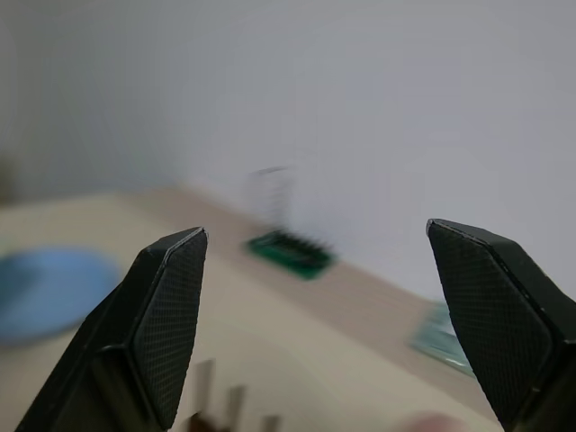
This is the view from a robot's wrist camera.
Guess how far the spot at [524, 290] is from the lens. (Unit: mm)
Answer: Approximately 64 mm.
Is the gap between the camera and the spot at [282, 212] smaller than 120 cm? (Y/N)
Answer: Y
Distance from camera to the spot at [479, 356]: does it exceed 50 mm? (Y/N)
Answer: Y
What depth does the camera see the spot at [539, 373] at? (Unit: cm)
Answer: 6.0 cm.
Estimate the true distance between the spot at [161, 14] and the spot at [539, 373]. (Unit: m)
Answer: About 0.999 m apart.
